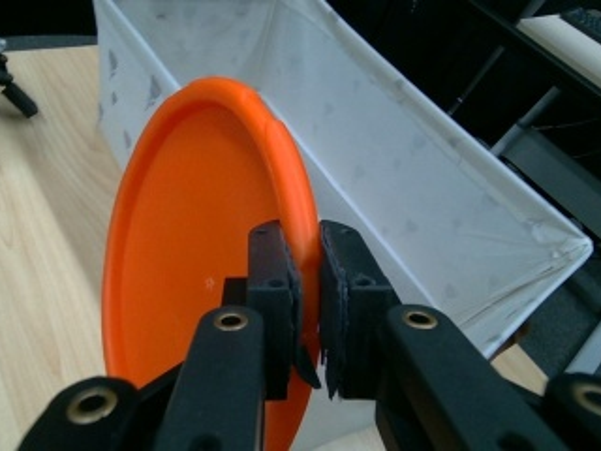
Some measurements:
Is the spot at (532, 81) nearer the camera than the orange disc located at (192, 233), or is it the reverse?
Answer:
The orange disc located at (192, 233).
The spot at (335, 126) or the spot at (184, 297): which one is nearer the camera?
Answer:
The spot at (184, 297).
Which of the spot at (553, 61) and the spot at (455, 29) is at the greater distance from the camera?
Answer:
The spot at (455, 29).
The spot at (479, 309) — depth? (Unit: inches)
Answer:
18.7 in.
Could you work out the distance between the orange disc located at (192, 233) and the spot at (335, 126)? (Unit: inches)
Answer:
16.4 in.
